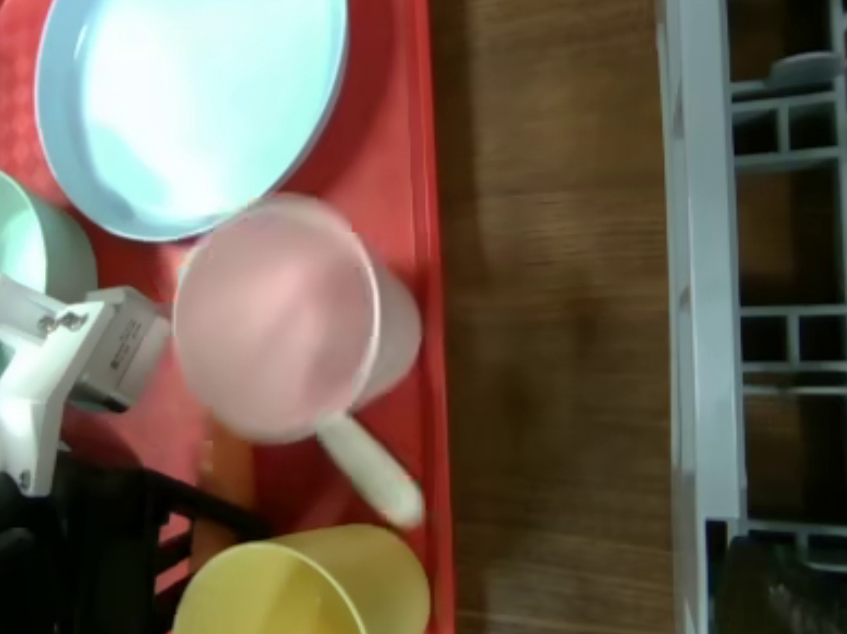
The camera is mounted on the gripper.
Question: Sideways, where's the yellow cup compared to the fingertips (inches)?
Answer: 1.3 to the left

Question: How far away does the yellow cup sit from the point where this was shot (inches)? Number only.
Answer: 11.5

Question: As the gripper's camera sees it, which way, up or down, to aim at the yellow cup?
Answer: down

